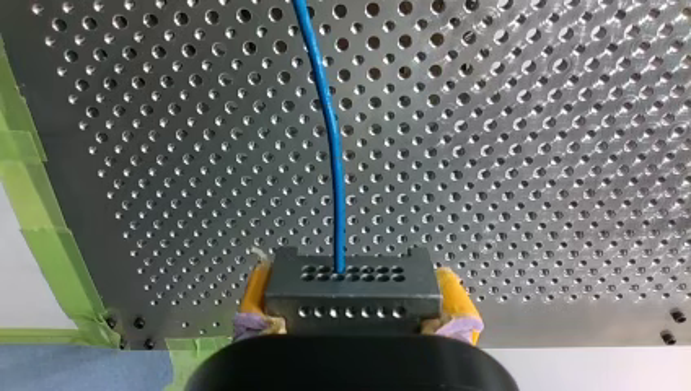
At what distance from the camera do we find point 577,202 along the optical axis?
380 mm

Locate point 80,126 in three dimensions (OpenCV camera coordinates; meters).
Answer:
(-0.194, -0.060, 0.358)

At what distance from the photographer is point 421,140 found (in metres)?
0.36

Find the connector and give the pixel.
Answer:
[351, 287]

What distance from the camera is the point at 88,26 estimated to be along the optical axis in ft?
1.03

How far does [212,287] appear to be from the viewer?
17.64 inches

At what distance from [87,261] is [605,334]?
479 mm

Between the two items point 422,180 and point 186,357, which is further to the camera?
point 186,357

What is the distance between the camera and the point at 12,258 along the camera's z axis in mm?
437

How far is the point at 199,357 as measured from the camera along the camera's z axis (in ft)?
1.65

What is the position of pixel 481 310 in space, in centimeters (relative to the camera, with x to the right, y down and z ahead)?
(12.3, 9.3, 45.1)

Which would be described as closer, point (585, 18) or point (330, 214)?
point (585, 18)

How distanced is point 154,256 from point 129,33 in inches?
7.55

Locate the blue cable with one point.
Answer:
(334, 139)

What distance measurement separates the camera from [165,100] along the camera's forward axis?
0.34 m

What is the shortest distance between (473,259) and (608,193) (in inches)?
4.52

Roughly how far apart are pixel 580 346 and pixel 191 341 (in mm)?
381

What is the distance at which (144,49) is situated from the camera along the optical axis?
1.057 ft

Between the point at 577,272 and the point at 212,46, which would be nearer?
the point at 212,46
